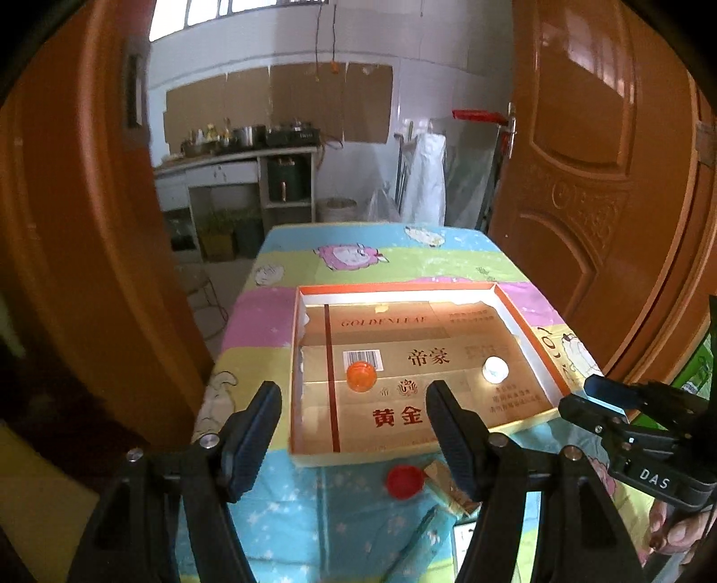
Looking at the surface at column 468, row 145 and the surface at column 338, row 154, the camera sits closer to the surface at column 468, row 145.
From the lens, the surface at column 190, row 396 is about 0.8 feet away.
Relative to the camera, the surface at column 143, row 415 sits at a depth of 0.5 feet.
Relative to the camera, the surface at column 272, row 150 sits at a depth of 4.3 feet.
Straight-line distance, the surface at column 143, row 415 to the surface at column 272, row 150: 5.1 feet.
